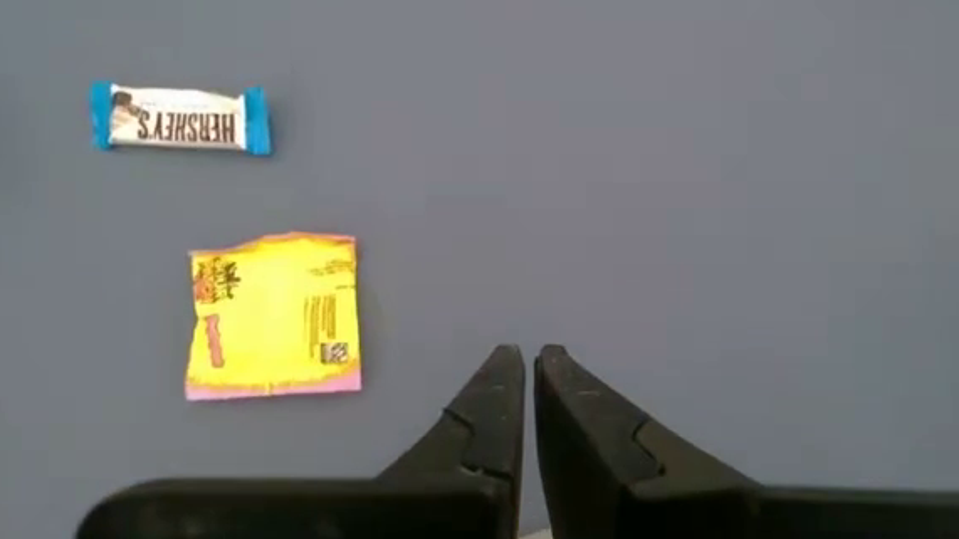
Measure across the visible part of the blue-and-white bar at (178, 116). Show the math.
Real size ~ 9.1 cm
Endpoints: (90, 114), (268, 120)
Size in the image = sqrt((268 - 90)**2 + (120 - 114)**2) = 178 px
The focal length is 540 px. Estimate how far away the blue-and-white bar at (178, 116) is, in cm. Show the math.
Depth = focal length * real size / size in the image = 540 * 9.1 / 178 = 27.6 cm
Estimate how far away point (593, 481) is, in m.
0.07
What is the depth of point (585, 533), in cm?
7.2
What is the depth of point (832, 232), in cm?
27.0
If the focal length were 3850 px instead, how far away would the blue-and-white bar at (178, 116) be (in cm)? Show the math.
Depth = focal length * real size / size in the image = 3850 * 9.1 / 178 = 196.8 cm
